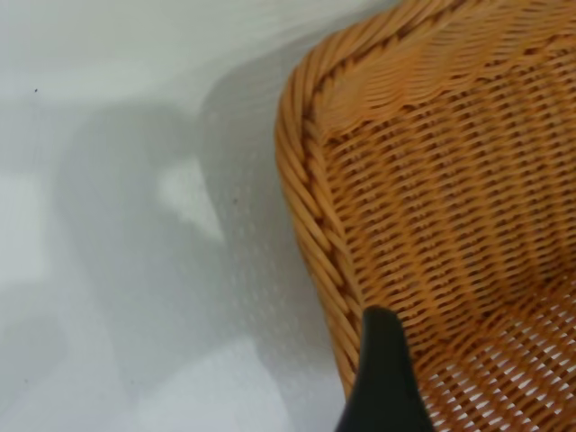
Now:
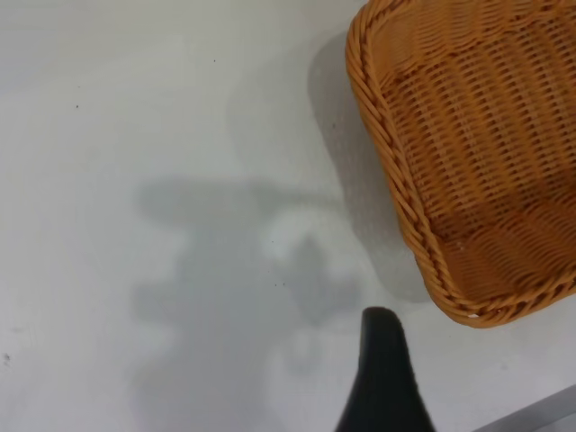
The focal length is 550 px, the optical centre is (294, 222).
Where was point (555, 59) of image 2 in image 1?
[533, 122]
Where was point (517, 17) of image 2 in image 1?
[496, 62]
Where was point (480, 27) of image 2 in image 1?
[448, 74]
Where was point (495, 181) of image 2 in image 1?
[452, 284]
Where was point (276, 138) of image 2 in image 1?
[143, 219]
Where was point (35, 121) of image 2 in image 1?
out of view
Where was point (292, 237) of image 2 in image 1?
[166, 371]
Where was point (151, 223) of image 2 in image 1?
out of view
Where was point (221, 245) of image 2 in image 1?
[45, 394]
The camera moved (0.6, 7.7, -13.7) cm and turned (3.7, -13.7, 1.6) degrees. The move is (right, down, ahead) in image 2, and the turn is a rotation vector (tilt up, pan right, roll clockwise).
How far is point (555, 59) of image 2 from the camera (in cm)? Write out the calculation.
In image 1: (533, 122)
Lens distortion: small
Corrected for the turn = (533, 122) rotated by (-3.7, 13.7, -1.6) degrees = (704, 137)
Shift in x = 704 - 555 = 149 px
Pixels from centre = 704 - 294 = 410 px
Depth = (focal length * move right - pixels from centre * move ahead) / shift = (550 * 0.6 - 410 * (-13.7)) / 149 = (330 - (-5617)) / 149 = 5947 / 149 = 39.9 cm
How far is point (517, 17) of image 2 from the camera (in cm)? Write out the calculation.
In image 1: (496, 62)
Lens distortion: small
Corrected for the turn = (496, 62) rotated by (-3.7, 13.7, -1.6) degrees = (653, 74)
Shift in x = 653 - 517 = 136 px
Pixels from centre = 653 - 294 = 359 px
Depth = (focal length * move right - pixels from centre * move ahead) / shift = (550 * 0.6 - 359 * (-13.7)) / 136 = (330 - (-4918.3)) / 136 = 5248.3 / 136 = 38.6 cm
